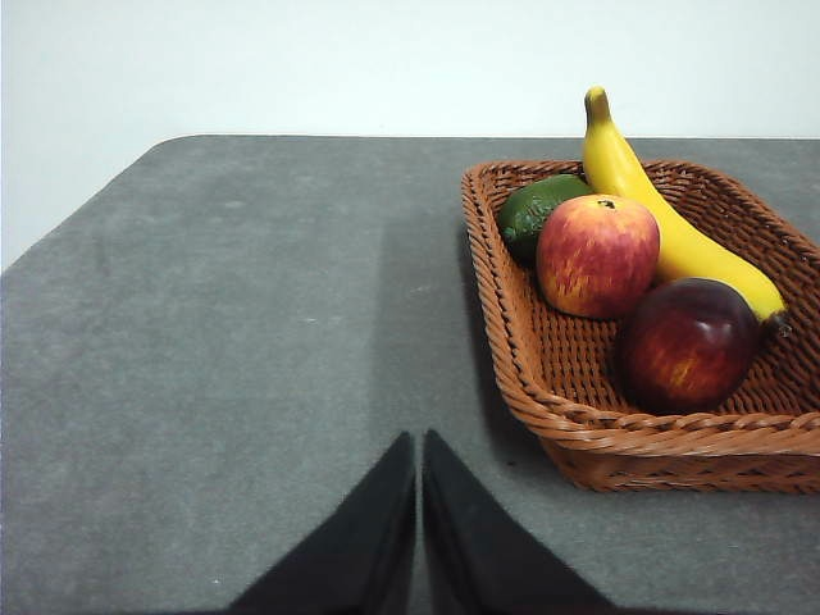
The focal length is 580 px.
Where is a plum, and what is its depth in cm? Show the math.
Position in the image: (687, 344)
Edges: (638, 404), (733, 290)
Apparent size = √((733 - 638)² + (404 - 290)²) = 148 px
True size ≈ 6.9 cm
Depth = focal length × true size / apparent size = 580 × 6.9 / 148 = 27.0 cm
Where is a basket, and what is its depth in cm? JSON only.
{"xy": [538, 385], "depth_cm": 22.8}
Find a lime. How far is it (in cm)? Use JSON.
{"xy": [536, 209], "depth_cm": 38.3}
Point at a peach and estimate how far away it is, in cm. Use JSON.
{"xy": [596, 255], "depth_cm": 32.0}
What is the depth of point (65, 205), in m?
0.718
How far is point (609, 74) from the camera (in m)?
0.670
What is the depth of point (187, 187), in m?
0.548
